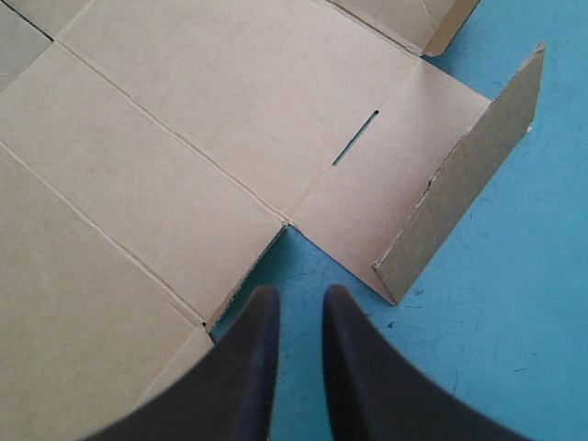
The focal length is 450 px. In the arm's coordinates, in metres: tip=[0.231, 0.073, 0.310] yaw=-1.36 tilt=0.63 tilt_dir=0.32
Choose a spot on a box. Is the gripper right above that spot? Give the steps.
Box: pixel (184, 119)
Going straight down, the gripper lands at: (318, 322)
Offset right in the image ≈ -0.116 m
Offset up in the image ≈ 0.169 m
Image right, in the arm's axes = (cos(yaw), sin(yaw)) = (cos(-1.36), sin(-1.36)) = (0.209, -0.978)
Image up, in the arm's axes = (-sin(yaw), cos(yaw)) = (0.978, 0.209)
Move = offset right * image right + offset up * image up = -0.116 * (0.209, -0.978) + 0.169 * (0.978, 0.209) = (0.141, 0.149) m
Goal = tip + move = (0.231, 0.073) + (0.141, 0.149) = (0.372, 0.222) m
Length of the move = sqrt(0.141^2 + 0.149^2) = 0.205 m
Lined up (within 0.02 m)? 0.205 >= 0.02, so no
